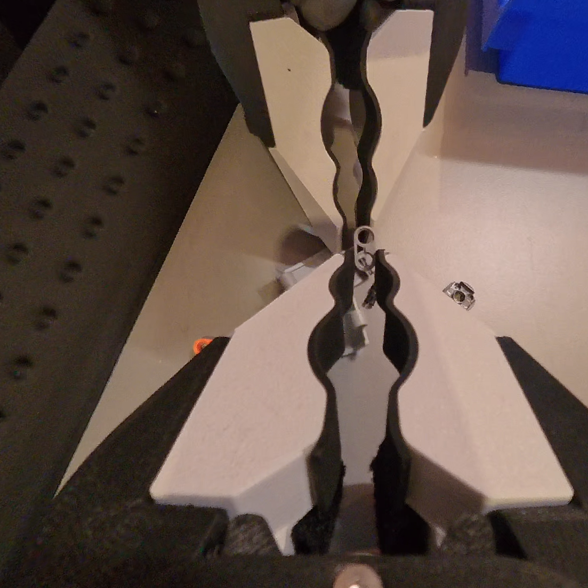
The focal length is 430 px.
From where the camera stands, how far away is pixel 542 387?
0.246ft

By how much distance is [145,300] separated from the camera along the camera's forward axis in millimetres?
217

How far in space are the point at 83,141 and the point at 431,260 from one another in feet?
0.57

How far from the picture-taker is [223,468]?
0.228 ft

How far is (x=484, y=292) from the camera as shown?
0.663ft

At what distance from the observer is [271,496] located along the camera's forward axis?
6.7 centimetres

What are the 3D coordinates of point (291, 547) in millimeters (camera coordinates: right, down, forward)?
(1, 106, 182)

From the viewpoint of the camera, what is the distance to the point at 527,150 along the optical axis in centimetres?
21.8

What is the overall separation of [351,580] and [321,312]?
6.0 cm

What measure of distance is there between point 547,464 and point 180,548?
2.16 inches

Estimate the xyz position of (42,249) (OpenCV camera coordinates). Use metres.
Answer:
(-0.105, -0.019, 0.206)

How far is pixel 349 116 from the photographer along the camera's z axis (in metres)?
0.23

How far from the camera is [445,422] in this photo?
0.233 ft

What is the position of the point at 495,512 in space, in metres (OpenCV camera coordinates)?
(0.030, 0.032, 0.058)

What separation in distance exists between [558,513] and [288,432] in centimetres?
4.3

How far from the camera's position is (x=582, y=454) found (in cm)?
6.3
